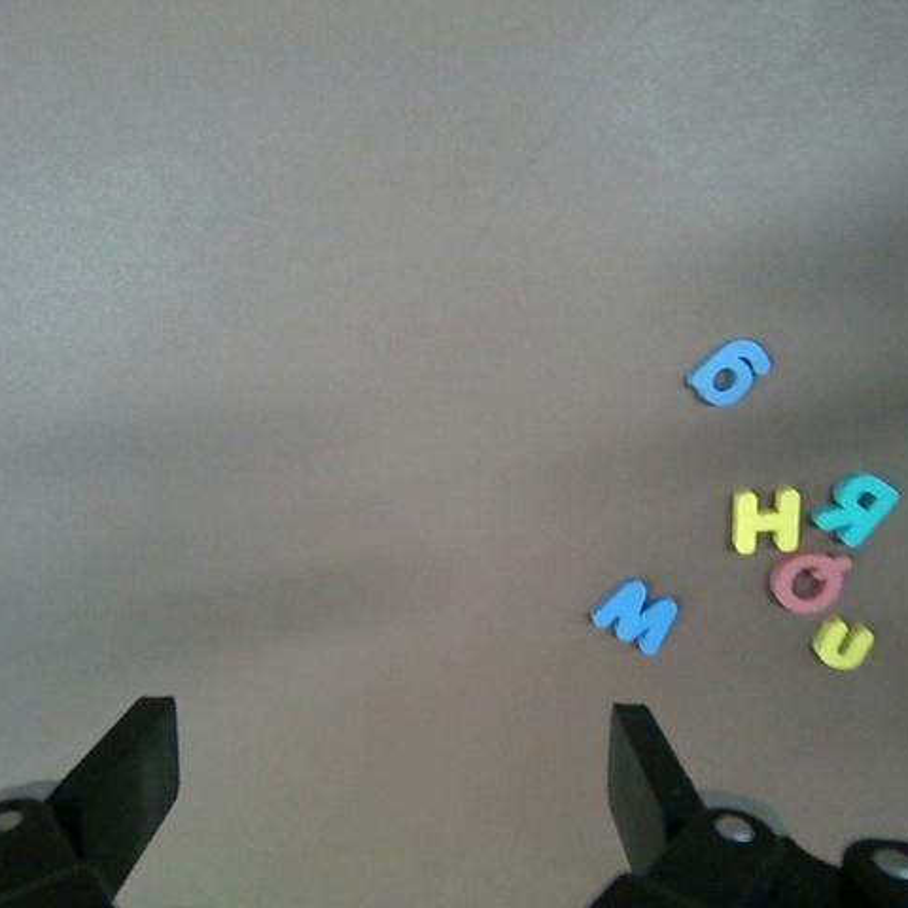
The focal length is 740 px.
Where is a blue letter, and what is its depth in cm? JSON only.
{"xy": [638, 619], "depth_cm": 37.6}
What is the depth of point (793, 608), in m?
0.369
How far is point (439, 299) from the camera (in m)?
0.341
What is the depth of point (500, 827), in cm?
42.5
